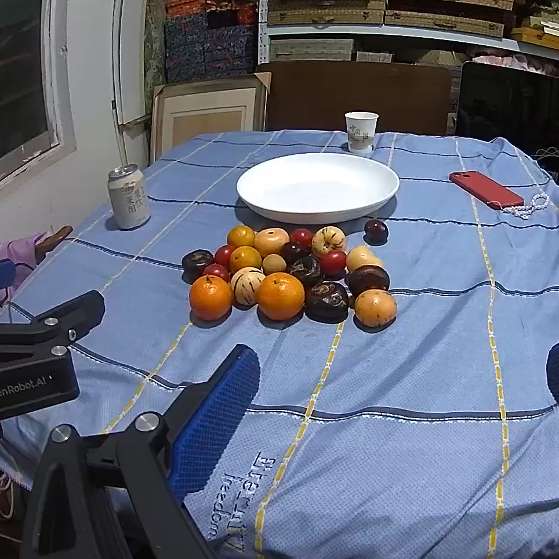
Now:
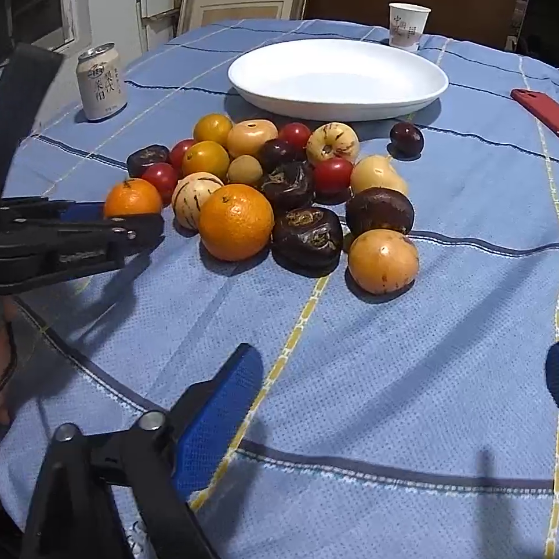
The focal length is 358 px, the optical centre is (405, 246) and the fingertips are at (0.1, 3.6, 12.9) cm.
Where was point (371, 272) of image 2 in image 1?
[370, 313]
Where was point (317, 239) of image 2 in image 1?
[334, 300]
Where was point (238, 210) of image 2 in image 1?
[285, 287]
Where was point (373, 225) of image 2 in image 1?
[366, 287]
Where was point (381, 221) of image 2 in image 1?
[371, 285]
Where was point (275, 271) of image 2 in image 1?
[309, 323]
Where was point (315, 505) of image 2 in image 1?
[362, 433]
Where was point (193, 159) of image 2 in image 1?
[239, 259]
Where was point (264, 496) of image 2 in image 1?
[332, 435]
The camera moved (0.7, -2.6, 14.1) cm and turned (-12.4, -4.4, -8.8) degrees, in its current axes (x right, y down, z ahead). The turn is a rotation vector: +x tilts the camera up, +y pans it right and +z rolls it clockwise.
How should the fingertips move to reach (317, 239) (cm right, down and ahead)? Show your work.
Same point in image 1: (334, 300)
Lens distortion: small
With the camera's turn undone = (334, 300) rotated by (12.4, 4.4, 8.8) degrees = (361, 213)
Disparity in x = 361 − 317 = 44 px
Pixels from centre = 361 − 405 = -44 px
Depth = (focal length × move right − pixels from centre × move ahead) / disparity = (358 × 0.7 − (-44) × 14.1) / 44 = (250.6 − (-620.4)) / 44 = 871 / 44 = 19.8 cm
Right of the camera = (x − centre x) × depth / focal length = (317 − 405) × 19.8 / 358 = -4.9 cm
Down from the camera = (y − centre y) × depth / focal length = (239 − 246) × 19.8 / 358 = -0.4 cm
From the fingertips = (right, down, depth) − fingertips = (-4.9, -0.4, 19.8) − (0.1, 3.6, 12.9) = (-5.0, -4.0, 6.9) cm
Would closing now pinch that exact spot? no
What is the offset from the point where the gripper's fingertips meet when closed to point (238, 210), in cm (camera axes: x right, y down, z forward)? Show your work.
Same point in image 1: (285, 287)
Lens distortion: large, but it has little effect on this depth
With the camera's turn undone = (285, 287) rotated by (12.4, 4.4, 8.8) degrees = (316, 193)
Disparity in x = 316 − 238 = 78 px
Pixels from centre = 316 − 405 = -89 px
Depth = (focal length × move right − pixels from centre × move ahead) / disparity = (358 × 0.7 − (-89) × 14.1) / 78 = (250.6 − (-1254.9)) / 78 = 1505.5 / 78 = 19.3 cm
Right of the camera ≈ -9.8 cm
Down from the camera ≈ -2.1 cm
From the fingertips = (right, down, depth) − fingertips = (-9.8, -2.1, 19.3) − (0.1, 3.6, 12.9) = (-9.9, -5.7, 6.4) cm
Would closing now pinch that exact spot? no
